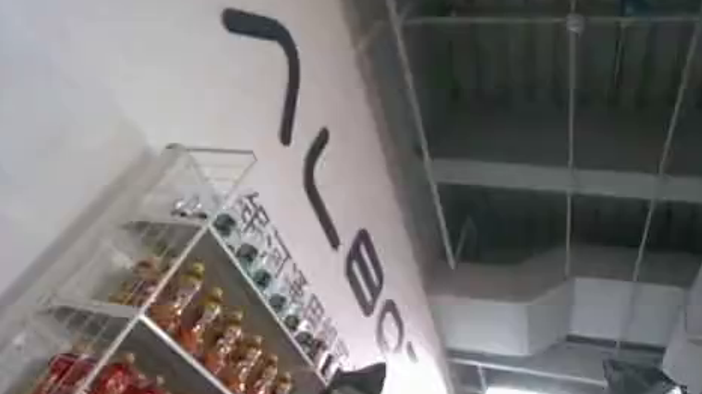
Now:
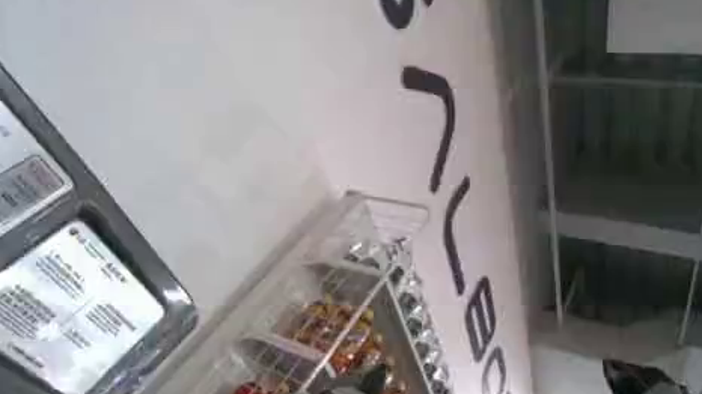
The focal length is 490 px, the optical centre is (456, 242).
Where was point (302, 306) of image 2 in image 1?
[124, 267]
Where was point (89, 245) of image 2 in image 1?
out of view
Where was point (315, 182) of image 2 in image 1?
[128, 136]
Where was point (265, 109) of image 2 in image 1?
[34, 46]
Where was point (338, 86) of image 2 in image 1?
[137, 23]
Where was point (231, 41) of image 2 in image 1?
out of view
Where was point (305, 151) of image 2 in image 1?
[104, 97]
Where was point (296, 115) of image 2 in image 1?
[82, 55]
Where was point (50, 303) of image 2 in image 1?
out of view
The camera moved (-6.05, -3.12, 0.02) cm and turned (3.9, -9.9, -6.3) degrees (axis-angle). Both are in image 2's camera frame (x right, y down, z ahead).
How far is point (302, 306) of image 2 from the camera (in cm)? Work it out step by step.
Match in image 1: (124, 267)
Lens distortion: small
Corrected for the turn = (124, 267) rotated by (-3.9, 9.9, 6.3) degrees = (232, 268)
Parallax in x = 232 - 302 = -70 px
Pixels from centre = 232 - 456 = -224 px
Depth = (focal length · move right - pixels from centre · move ahead) / parallax = (490 · (-6.05) - (-224) · 0.02) / (-70) = (-2964.5 - (-4.48)) / (-70) = -2960.02 / (-70) = 42.3 cm
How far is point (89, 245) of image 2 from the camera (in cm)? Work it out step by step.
Match in image 1: out of view, so can't triangulate
Depth by eye ≈ 11.5 cm
